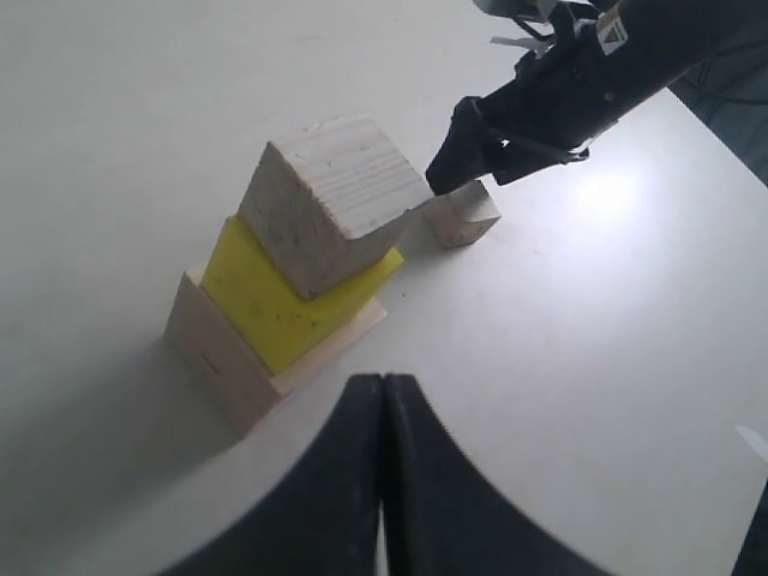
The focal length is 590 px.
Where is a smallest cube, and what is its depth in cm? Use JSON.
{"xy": [462, 216], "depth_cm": 45.0}
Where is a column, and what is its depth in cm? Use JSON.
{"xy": [300, 276], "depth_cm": 23.7}
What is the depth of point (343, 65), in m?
0.55
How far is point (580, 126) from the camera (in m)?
0.35
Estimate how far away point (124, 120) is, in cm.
41.8
